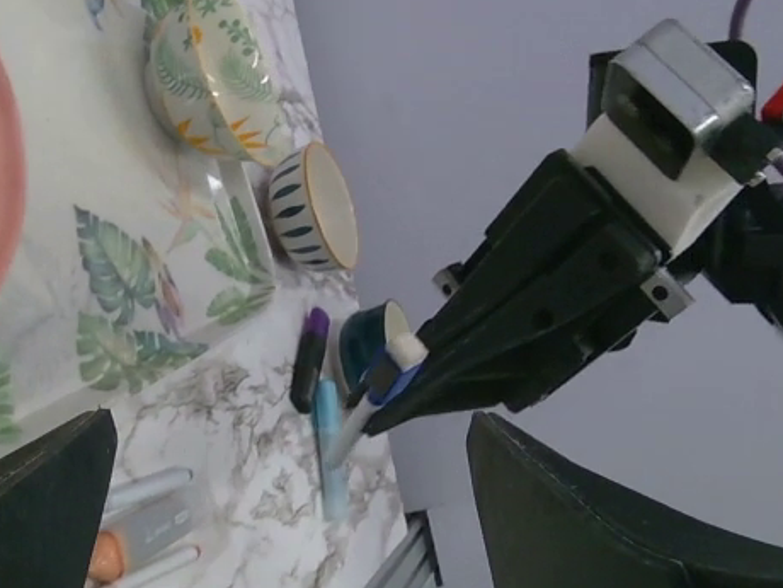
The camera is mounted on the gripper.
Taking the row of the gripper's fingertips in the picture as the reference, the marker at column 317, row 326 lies above it.
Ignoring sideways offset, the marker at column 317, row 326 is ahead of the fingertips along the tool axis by 30.6 cm.
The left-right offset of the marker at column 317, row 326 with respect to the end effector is 0.5 cm right.
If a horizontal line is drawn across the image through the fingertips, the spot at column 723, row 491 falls below it.
